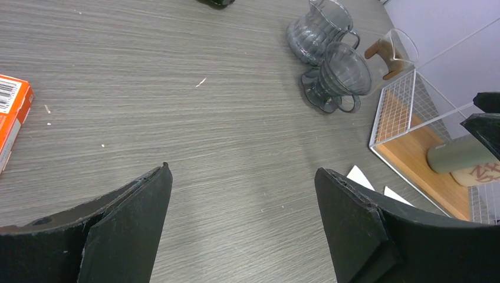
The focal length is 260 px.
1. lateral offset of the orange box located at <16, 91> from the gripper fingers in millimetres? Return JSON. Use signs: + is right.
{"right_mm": -222}
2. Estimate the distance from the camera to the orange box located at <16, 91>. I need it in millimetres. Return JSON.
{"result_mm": 244}
